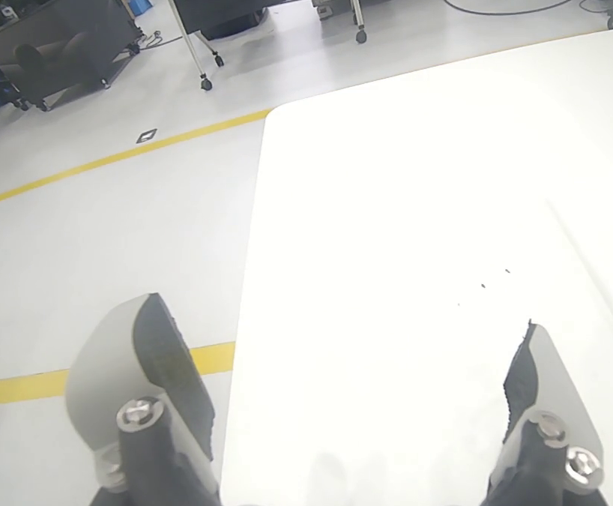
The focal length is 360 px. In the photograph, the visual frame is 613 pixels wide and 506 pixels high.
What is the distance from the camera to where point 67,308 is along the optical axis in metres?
1.530

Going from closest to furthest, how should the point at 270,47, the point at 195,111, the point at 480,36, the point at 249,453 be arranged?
the point at 249,453, the point at 480,36, the point at 195,111, the point at 270,47

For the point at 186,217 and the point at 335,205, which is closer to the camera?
the point at 335,205

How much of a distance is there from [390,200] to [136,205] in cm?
177.6

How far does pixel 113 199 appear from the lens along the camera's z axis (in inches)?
78.47

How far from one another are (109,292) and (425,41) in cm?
211.8

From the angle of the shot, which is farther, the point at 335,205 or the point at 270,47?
the point at 270,47

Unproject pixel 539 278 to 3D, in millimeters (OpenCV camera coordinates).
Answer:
(175, 17, 248)

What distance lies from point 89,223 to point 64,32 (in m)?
2.004

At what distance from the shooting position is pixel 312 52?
251.0cm

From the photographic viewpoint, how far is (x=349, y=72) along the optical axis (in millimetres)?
2161

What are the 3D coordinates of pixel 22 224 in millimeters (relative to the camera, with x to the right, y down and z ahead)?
(-1554, -151, 2147)

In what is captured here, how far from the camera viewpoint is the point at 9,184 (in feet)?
8.573

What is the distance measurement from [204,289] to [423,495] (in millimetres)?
1226

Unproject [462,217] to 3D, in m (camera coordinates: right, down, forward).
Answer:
(0.138, -0.032, 0.310)

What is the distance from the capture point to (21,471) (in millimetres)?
1082

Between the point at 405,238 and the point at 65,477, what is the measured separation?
1259mm

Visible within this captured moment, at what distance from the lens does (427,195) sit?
0.343m

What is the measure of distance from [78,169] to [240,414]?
101.02 inches

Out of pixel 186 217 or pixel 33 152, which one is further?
pixel 33 152

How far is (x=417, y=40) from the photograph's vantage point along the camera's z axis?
220.4 centimetres

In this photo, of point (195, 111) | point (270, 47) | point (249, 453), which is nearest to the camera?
point (249, 453)

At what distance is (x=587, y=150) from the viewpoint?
1.035 feet
